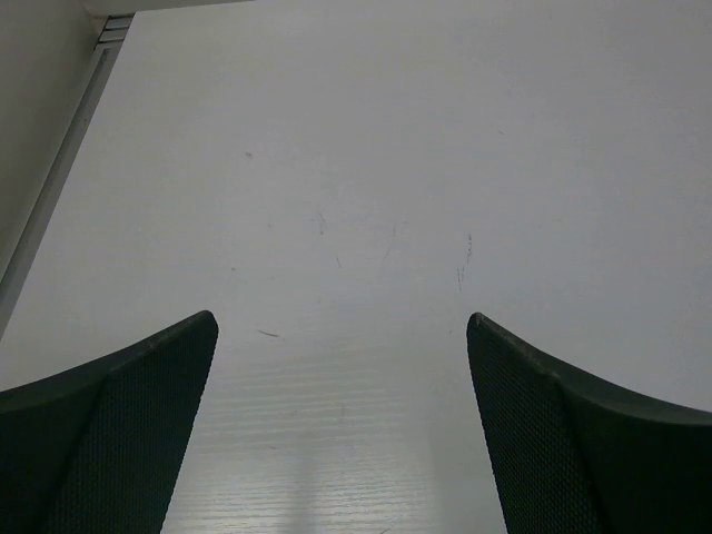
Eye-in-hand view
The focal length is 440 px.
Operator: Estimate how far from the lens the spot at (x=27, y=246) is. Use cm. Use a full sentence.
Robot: Relative to the camera, the spot at (x=27, y=246) sits at a depth of 34.5 cm.
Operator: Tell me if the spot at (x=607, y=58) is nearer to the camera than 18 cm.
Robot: Nope.
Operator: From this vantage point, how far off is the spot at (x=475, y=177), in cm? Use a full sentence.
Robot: Along the camera's viewing axis, the spot at (x=475, y=177) is 33.5 cm out.
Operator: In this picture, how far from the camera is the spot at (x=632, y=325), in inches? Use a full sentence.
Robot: Looking through the camera, the spot at (x=632, y=325) is about 10.2 in away.
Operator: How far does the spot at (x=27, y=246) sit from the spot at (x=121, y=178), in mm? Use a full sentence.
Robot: The distance from the spot at (x=121, y=178) to the spot at (x=27, y=246) is 91 mm.
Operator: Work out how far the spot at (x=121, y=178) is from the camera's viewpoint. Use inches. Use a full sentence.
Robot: The spot at (x=121, y=178) sits 14.0 in from the camera.
